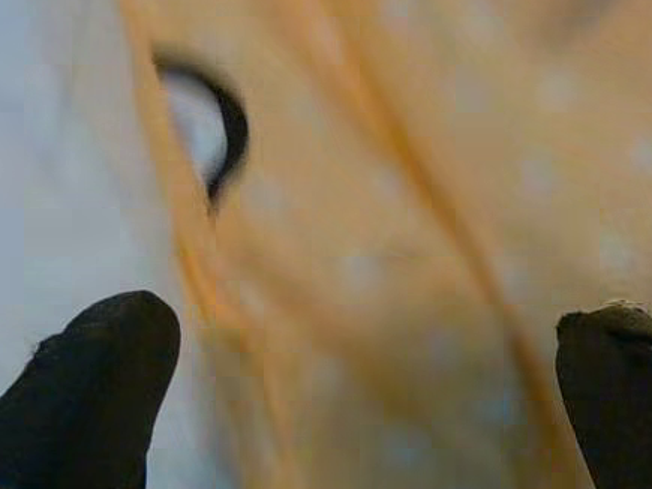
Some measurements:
Q1. Which is farther away in this picture, point x=336, y=152 or point x=131, y=405? Reply in plain English.
A1. Out of point x=336, y=152 and point x=131, y=405, the one further from the camera is point x=336, y=152.

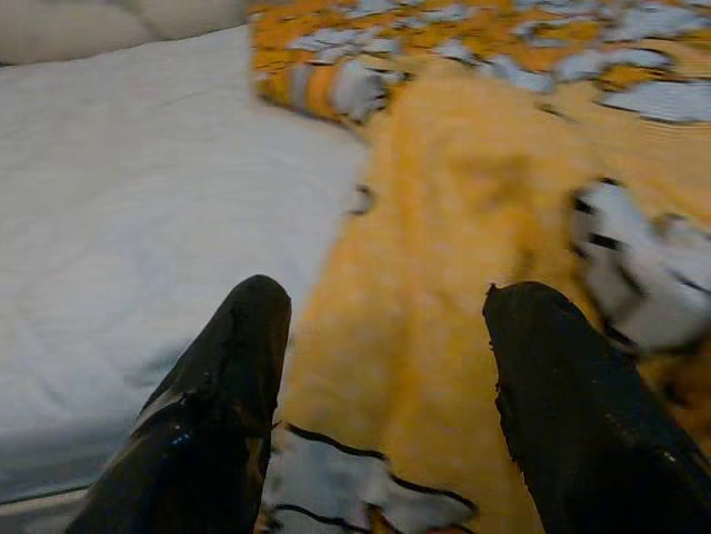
Q2. Which is farther away in this picture, point x=187, y=193 or point x=347, y=36? Reply in plain English.
A2. Out of point x=187, y=193 and point x=347, y=36, the one further from the camera is point x=347, y=36.

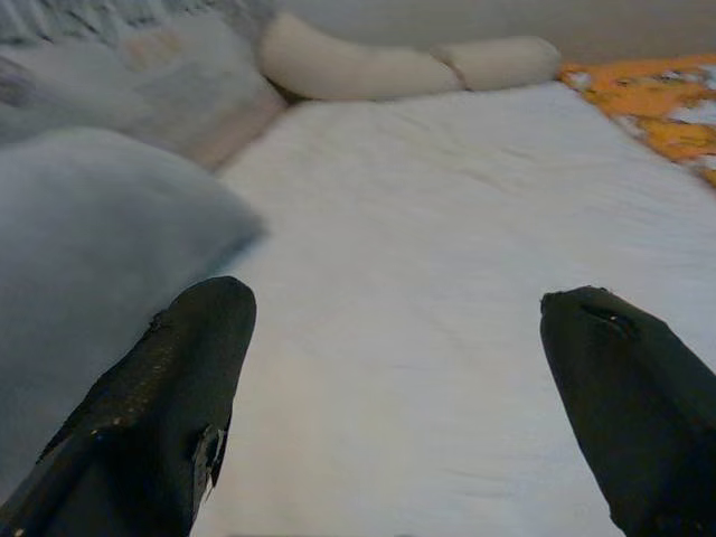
Q3. Which is farther away in this picture, point x=464, y=436 or point x=606, y=255? Reply in plain English.
A3. Out of point x=464, y=436 and point x=606, y=255, the one further from the camera is point x=606, y=255.

